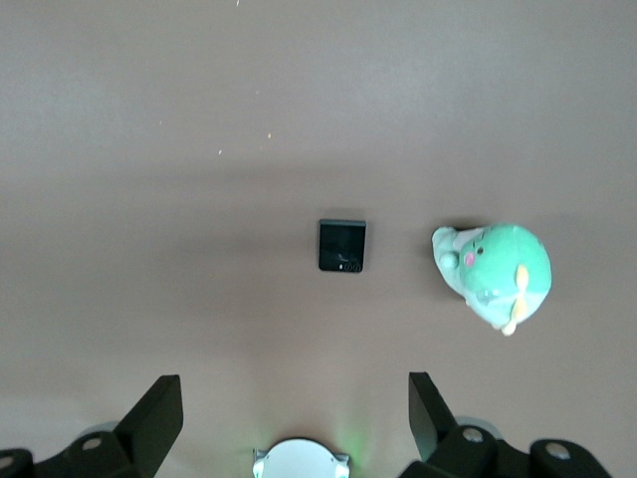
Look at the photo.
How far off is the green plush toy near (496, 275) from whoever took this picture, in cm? Approx. 44.0 cm.
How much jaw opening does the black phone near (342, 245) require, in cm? Approx. 7.2 cm.
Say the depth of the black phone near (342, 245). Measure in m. Approx. 0.608 m.
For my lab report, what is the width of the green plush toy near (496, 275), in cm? Approx. 14.3 cm.
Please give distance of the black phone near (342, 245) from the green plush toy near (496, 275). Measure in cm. Approx. 23.9 cm.
